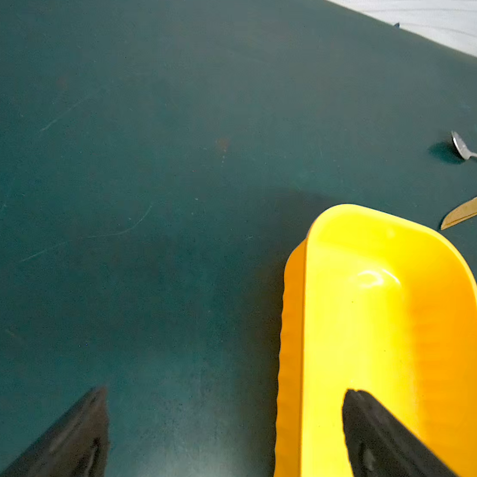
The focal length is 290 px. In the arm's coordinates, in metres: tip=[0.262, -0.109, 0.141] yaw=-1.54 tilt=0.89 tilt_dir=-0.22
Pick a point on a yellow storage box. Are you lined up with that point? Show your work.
Yellow storage box: pixel (384, 325)
Where the gripper would land if lowered vertically: (178, 388)
Error right in the picture ≈ 0.196 m
Error up in the picture ≈ 0.049 m
Picture right, in the arm's axes = (cos(yaw), sin(yaw)) = (cos(-1.54), sin(-1.54)) = (0.031, -1.000)
Picture up, in the arm's axes = (-sin(yaw), cos(yaw)) = (1.000, 0.031)
Move = error right × picture right + error up × picture up = 0.196 × (0.031, -1.000) + 0.049 × (1.000, 0.031) = (0.055, -0.194) m
New position = tip + move = (0.262, -0.109) + (0.055, -0.194) = (0.317, -0.303) m
Distance to move = √(0.055² + (-0.194)²) = 0.202 m
Lined up (within 0.02 m)? 0.202 ≥ 0.02, so no
